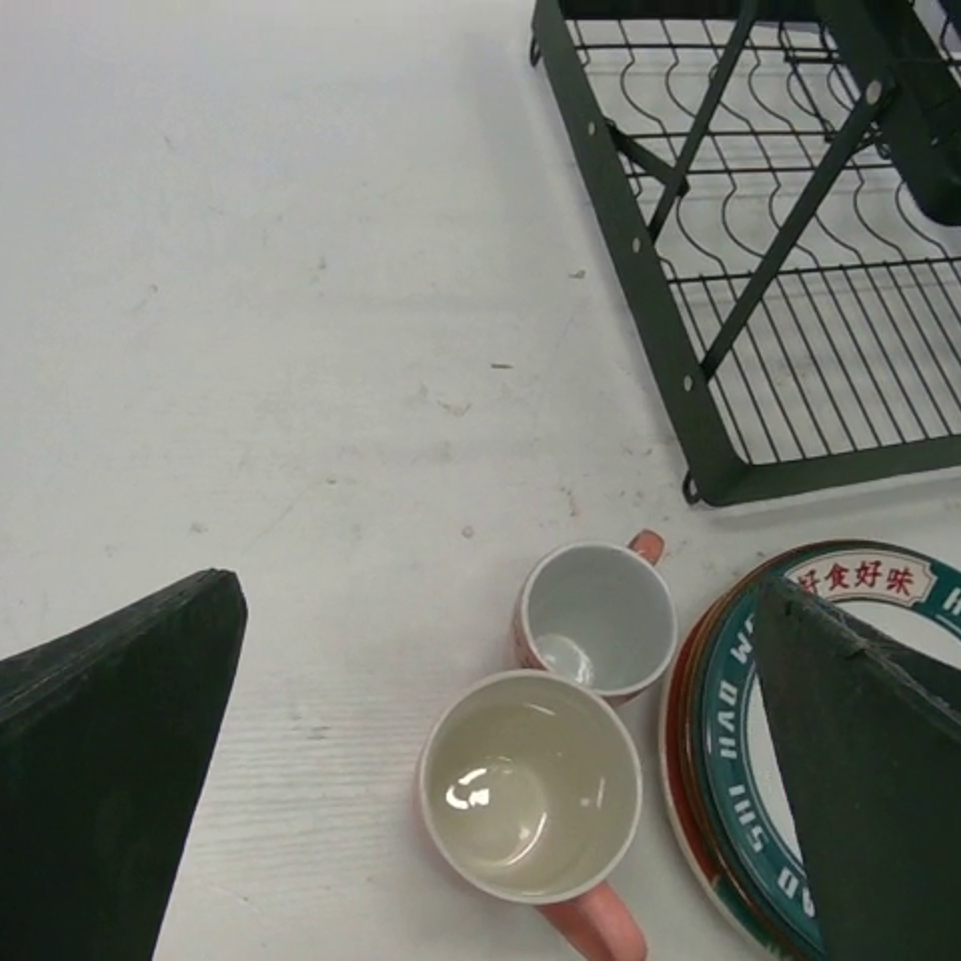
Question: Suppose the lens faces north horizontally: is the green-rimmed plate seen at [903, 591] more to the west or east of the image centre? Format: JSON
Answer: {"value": "east"}

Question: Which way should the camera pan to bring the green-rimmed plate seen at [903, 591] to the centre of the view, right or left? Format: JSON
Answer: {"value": "right"}

